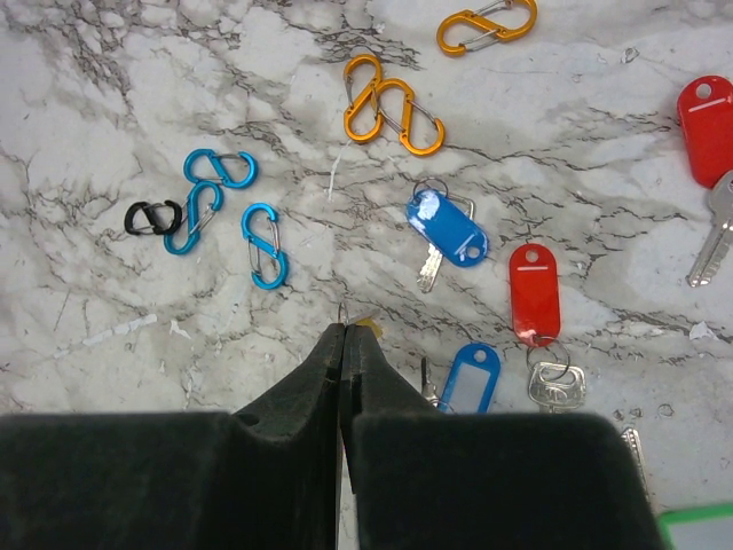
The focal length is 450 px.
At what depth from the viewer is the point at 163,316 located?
282 mm

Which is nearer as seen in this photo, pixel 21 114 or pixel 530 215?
pixel 530 215

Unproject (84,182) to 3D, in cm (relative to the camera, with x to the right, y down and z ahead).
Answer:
(-20.0, -6.6, 31.4)

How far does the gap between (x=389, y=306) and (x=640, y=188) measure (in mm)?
132

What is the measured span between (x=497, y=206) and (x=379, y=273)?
0.227ft

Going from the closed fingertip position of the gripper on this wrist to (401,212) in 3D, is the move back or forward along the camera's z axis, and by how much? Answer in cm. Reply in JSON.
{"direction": "forward", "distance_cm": 9.2}

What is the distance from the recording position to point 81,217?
1.023 feet

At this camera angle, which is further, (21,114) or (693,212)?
(21,114)

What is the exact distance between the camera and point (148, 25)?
312 millimetres

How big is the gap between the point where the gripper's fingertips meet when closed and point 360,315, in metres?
0.093

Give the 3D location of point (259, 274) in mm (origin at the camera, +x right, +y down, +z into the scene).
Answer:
(-63, -2, 260)

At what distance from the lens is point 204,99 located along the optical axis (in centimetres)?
29.0

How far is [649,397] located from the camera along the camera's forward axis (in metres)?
0.197

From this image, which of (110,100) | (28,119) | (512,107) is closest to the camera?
(512,107)

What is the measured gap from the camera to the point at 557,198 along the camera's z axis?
217 mm

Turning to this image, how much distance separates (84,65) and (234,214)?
0.181 metres

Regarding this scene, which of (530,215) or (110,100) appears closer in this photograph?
(530,215)

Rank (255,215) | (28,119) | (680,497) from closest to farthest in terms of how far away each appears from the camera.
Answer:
(680,497), (255,215), (28,119)

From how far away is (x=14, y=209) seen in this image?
33.4 centimetres

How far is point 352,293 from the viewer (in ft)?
0.803

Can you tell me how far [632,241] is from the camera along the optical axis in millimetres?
205

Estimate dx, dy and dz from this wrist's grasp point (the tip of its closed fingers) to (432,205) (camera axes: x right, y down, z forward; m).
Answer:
(0.039, -0.055, 0.081)

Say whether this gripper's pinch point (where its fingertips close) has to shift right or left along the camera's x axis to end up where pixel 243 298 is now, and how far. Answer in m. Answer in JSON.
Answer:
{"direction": "left", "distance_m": 0.067}

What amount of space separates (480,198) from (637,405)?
11.9 centimetres

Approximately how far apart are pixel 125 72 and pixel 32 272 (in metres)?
0.157

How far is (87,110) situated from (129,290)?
140 millimetres

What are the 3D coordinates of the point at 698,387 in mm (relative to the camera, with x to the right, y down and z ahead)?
(142, 48, 192)
